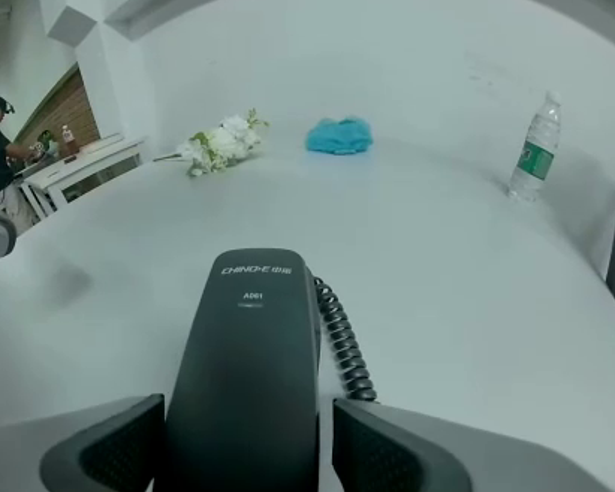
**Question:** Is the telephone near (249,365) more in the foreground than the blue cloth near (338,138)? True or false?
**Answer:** True.

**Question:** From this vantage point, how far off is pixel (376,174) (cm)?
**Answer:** I'd estimate 40.8 cm.

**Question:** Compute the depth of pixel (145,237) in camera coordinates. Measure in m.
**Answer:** It's 0.225 m away.

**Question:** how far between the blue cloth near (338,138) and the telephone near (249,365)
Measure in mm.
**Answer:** Roughly 520 mm in a straight line.

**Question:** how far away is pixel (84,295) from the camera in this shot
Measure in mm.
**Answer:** Roughly 145 mm from the viewpoint.

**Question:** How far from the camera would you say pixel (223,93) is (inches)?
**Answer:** 35.7 in.

